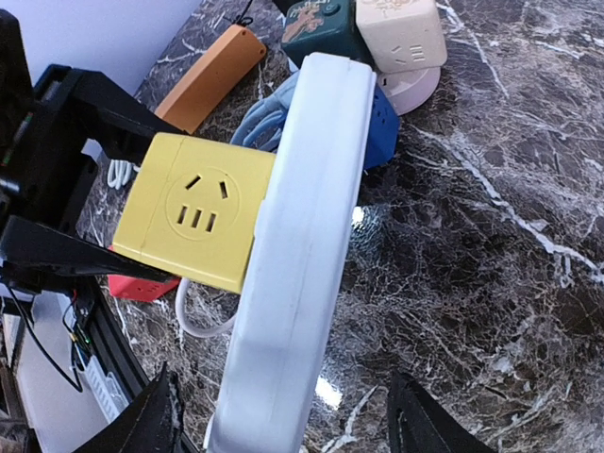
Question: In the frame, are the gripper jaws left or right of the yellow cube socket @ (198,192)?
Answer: Right.

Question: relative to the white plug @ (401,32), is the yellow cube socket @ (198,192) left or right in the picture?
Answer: Left.

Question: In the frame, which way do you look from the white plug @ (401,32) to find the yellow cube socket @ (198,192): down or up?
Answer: Down.

